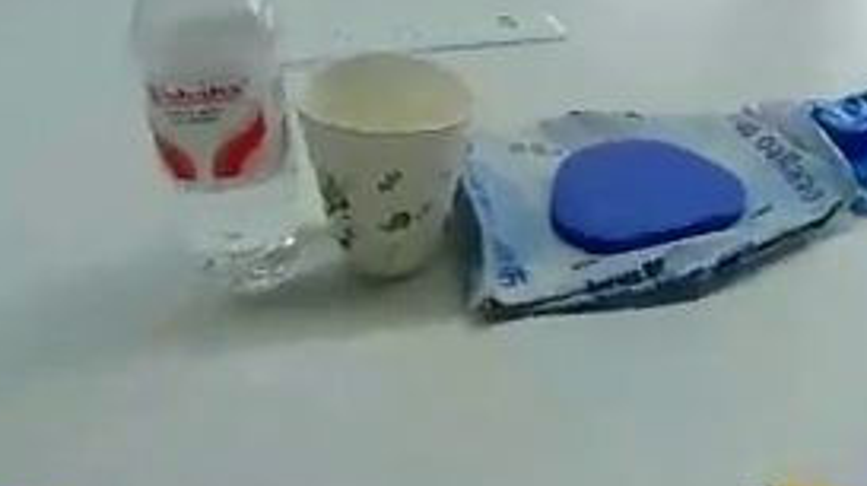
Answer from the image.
The distance between the lens and the paper cup at (382, 160) is ten inches.
Judging from the image, the paper cup at (382, 160) is about four inches long.
